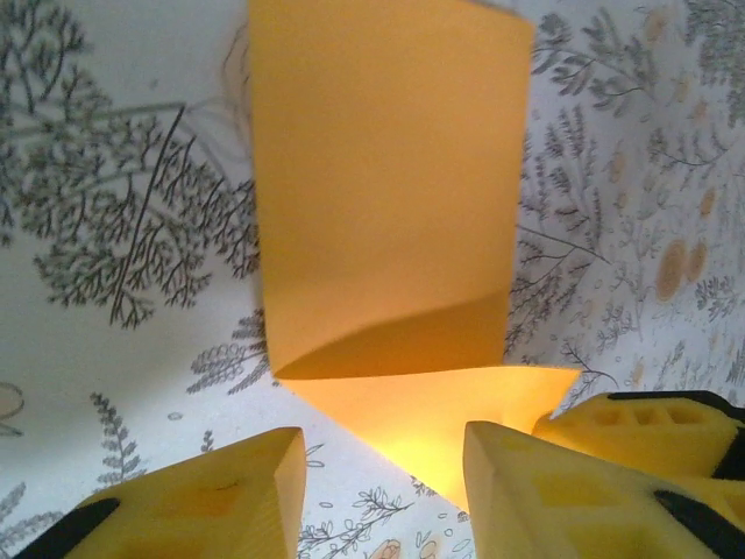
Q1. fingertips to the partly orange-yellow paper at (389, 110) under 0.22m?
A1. Yes.

